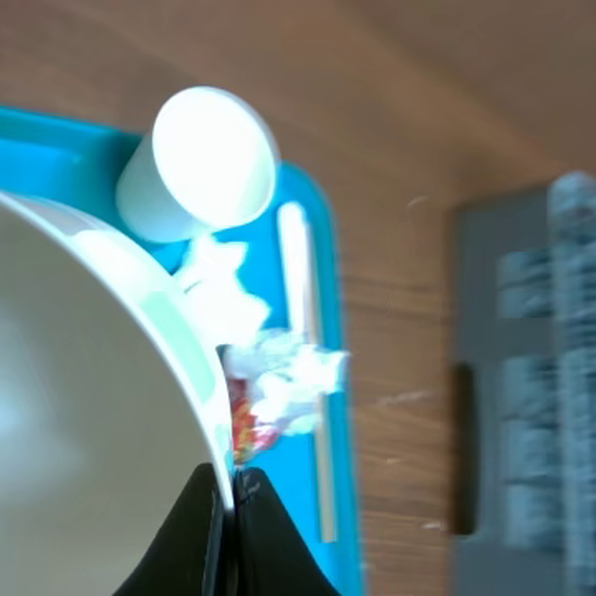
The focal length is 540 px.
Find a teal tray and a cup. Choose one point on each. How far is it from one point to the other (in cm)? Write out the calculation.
Teal tray: at (53, 158), depth ≈ 32.4 cm
Cup: at (197, 182), depth ≈ 31.3 cm
Gap across the image ≈ 8.9 cm
Depth gap = 32.4 − 31.3 = 1.1 cm
Distance = √(gap across the image² + depth gap²) = √(8.9² + 1.1²) = 9.0 cm
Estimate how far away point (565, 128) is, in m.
0.632
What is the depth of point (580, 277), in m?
0.449
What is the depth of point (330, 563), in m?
0.382
